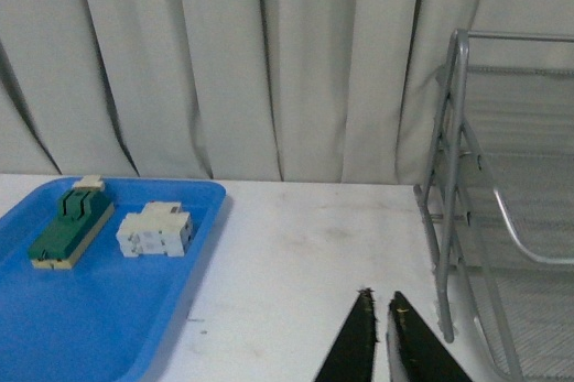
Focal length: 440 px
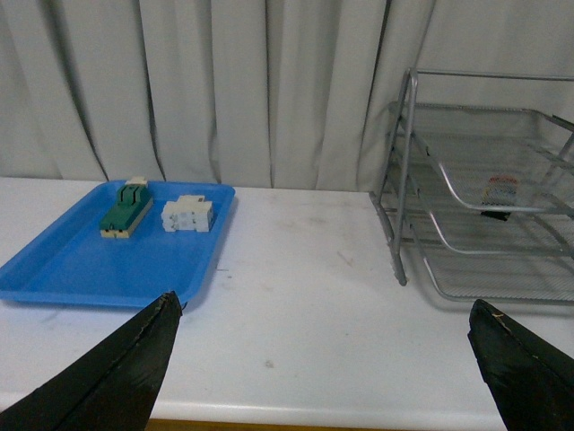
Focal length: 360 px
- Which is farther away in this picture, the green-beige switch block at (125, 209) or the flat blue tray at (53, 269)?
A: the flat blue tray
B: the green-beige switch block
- B
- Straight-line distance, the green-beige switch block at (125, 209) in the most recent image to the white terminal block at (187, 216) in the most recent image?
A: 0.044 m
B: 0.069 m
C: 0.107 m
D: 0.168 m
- C
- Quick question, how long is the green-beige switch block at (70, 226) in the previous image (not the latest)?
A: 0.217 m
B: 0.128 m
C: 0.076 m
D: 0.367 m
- B
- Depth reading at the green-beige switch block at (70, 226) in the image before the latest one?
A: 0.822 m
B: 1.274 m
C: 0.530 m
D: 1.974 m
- C
